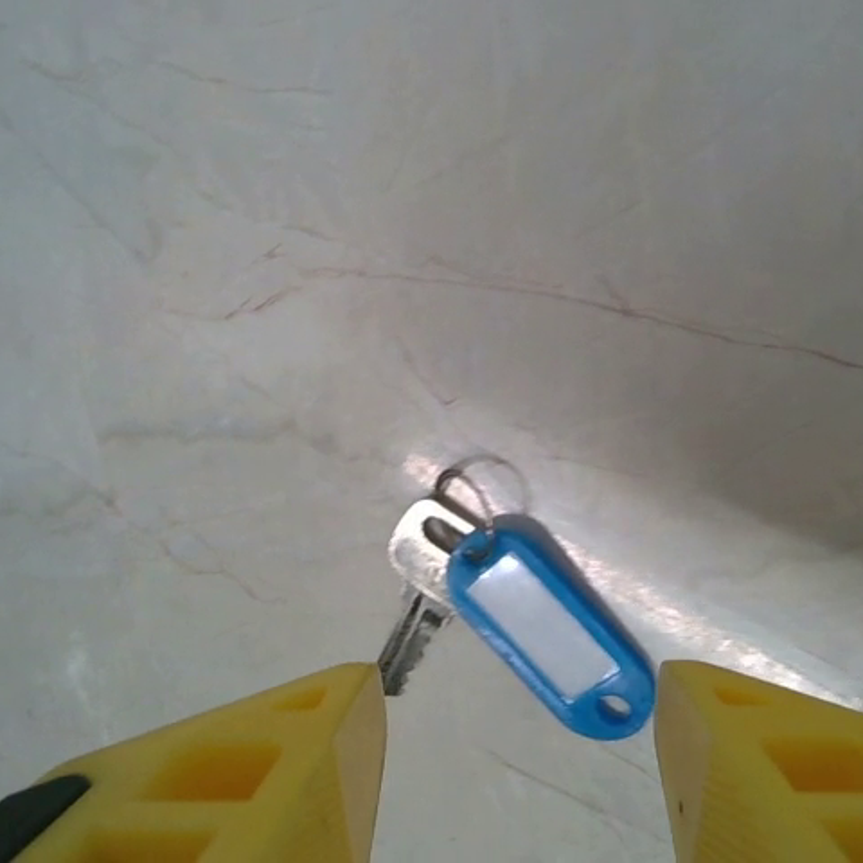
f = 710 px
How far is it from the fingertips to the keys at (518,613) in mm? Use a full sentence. From the end effector fingertips to the keys at (518,613) it is 45 millimeters.
